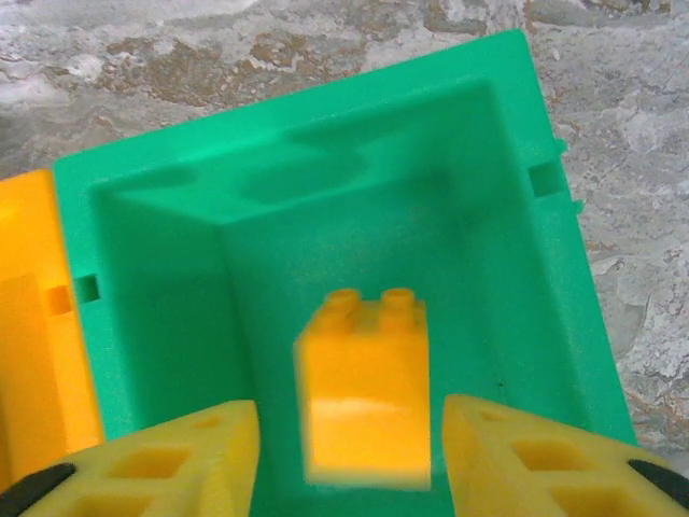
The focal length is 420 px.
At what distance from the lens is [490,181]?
113 mm

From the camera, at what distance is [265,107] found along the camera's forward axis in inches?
3.94

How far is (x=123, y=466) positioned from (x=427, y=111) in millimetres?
95

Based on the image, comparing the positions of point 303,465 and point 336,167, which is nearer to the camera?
point 336,167

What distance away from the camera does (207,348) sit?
0.467 ft

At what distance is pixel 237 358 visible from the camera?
164mm

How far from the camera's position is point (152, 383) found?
109 millimetres

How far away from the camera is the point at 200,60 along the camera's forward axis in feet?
0.61

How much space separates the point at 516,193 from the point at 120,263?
100mm

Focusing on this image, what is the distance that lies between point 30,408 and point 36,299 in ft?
0.16

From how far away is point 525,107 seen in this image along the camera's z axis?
0.303 ft

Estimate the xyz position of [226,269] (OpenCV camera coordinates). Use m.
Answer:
(-0.050, 0.004, 0.175)

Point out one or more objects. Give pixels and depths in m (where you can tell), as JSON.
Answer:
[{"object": "green bin", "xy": [324, 163], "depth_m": 0.126}, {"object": "blurred yellow-orange brick", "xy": [364, 387]}]

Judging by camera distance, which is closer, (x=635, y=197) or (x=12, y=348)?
(x=635, y=197)

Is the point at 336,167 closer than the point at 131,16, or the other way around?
the point at 336,167

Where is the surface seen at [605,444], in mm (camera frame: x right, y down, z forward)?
(42, 30, 67)

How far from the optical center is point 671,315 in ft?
0.52
